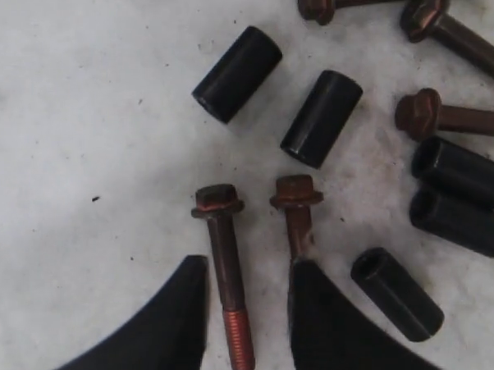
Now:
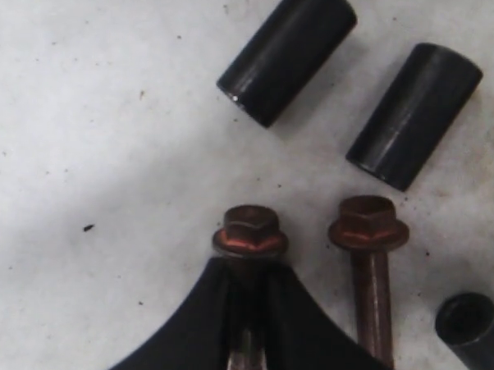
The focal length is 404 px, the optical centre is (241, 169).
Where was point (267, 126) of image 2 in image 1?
[226, 123]
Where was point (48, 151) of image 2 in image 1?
[69, 141]
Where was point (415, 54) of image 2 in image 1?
[321, 77]
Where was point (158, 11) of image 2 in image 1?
[153, 47]
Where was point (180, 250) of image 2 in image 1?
[163, 217]
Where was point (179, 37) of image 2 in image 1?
[167, 65]
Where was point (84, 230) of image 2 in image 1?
[92, 200]
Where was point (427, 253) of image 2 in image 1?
[343, 220]
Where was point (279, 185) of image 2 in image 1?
[235, 168]
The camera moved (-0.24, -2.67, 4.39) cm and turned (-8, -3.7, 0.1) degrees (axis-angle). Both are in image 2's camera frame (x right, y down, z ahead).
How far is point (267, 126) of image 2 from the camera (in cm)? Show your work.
Same point in image 1: (226, 123)
Lens distortion: small
With the camera's turn undone = (226, 123) rotated by (8, 3.7, -0.1) degrees = (252, 65)
Disparity in y = 65 - 126 = -61 px
Pixels from centre = 65 - 169 = -104 px
Depth = (focal length * move down - pixels from centre * move ahead) / disparity = (404 * (-2.67) - (-104) * 4.39) / (-61) = (-1078.68 - (-456.56)) / (-61) = -622.12 / (-61) = 10.2 cm
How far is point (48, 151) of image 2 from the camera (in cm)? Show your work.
Same point in image 1: (69, 141)
Lens distortion: small
With the camera's turn undone = (69, 141) rotated by (8, 3.7, -0.1) degrees = (96, 85)
Disparity in y = 85 - 151 = -66 px
Pixels from centre = 85 - 169 = -84 px
Depth = (focal length * move down - pixels from centre * move ahead) / disparity = (404 * (-2.67) - (-84) * 4.39) / (-66) = (-1078.68 - (-368.76)) / (-66) = -709.92 / (-66) = 10.8 cm
